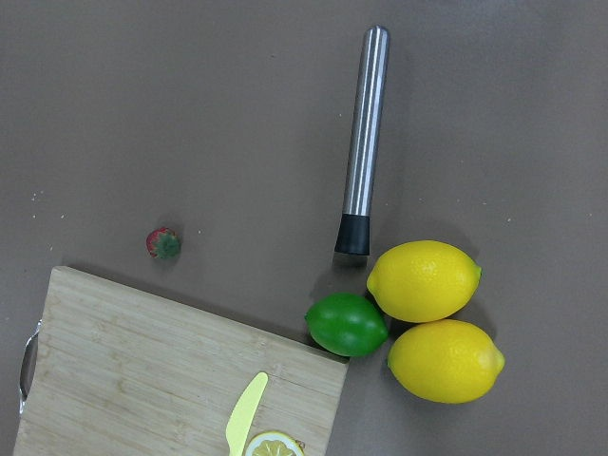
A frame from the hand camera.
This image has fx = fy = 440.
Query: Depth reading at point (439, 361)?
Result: 13.3 in
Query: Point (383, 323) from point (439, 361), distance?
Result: 2.2 in
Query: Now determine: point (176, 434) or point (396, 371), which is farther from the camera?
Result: point (176, 434)
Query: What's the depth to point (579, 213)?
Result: 14.6 in
